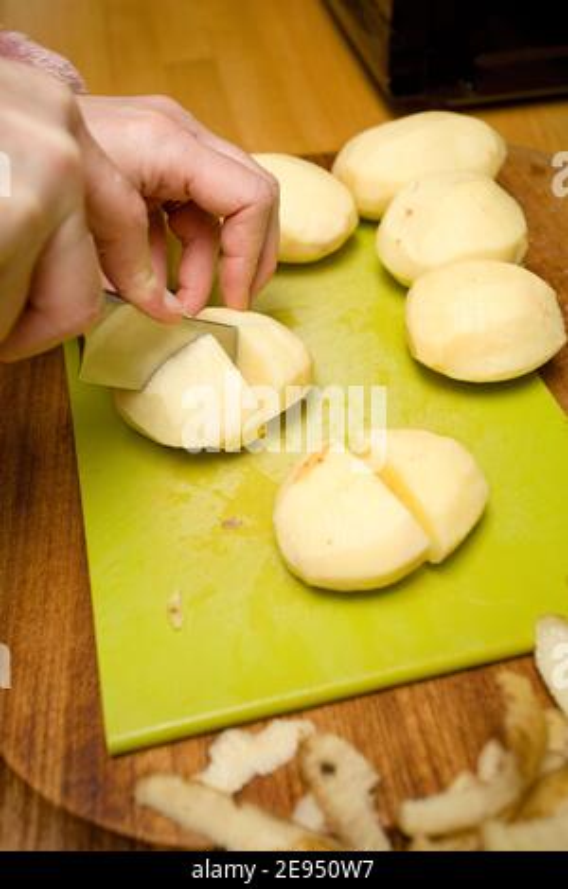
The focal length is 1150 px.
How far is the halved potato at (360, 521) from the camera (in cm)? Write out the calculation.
Opposite edges: (275, 536), (426, 536)
Physical span ≈ 5.4 cm
Span in pixels = 426 − 275 = 151 px
Depth = focal length × physical span ÷ span in pixels = 1150 × 5.4 ÷ 151 = 41.1 cm
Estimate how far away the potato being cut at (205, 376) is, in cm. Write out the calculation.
Opposite edges: (158, 444), (284, 326)
Physical span ≈ 7.0 cm
Span in pixels = √((284 − 158)² + (444 − 326)²) = 173 px
Depth = focal length × physical span ÷ span in pixels = 1150 × 7.0 ÷ 173 = 46.5 cm
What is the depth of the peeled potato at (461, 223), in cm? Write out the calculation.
Opposite edges: (376, 233), (528, 233)
Physical span ≈ 6.8 cm
Span in pixels = 528 − 376 = 152 px
Depth = focal length × physical span ÷ span in pixels = 1150 × 6.8 ÷ 152 = 51.4 cm
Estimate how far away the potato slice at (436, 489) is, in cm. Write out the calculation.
Opposite edges: (388, 430), (457, 548)
Physical span ≈ 5.0 cm
Span in pixels = √((457 − 388)² + (548 − 430)²) = 137 px
Depth = focal length × physical span ÷ span in pixels = 1150 × 5.0 ÷ 137 = 42.0 cm
